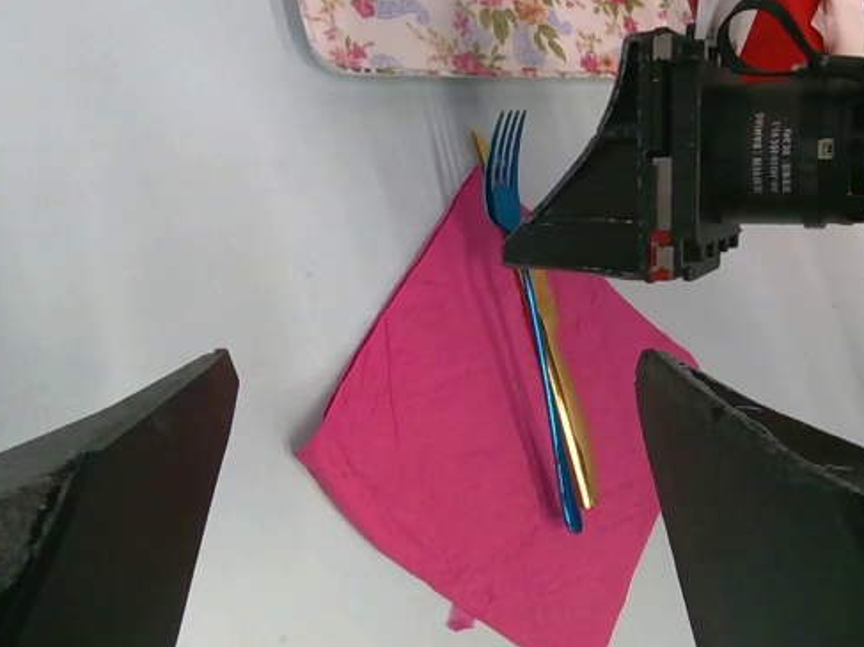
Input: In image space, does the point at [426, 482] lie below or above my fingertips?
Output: Below
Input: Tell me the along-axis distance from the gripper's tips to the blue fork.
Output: 198mm
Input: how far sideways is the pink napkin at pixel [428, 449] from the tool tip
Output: Left 4mm
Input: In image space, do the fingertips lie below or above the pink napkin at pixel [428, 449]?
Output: Above
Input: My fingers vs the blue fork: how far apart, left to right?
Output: Right 37mm
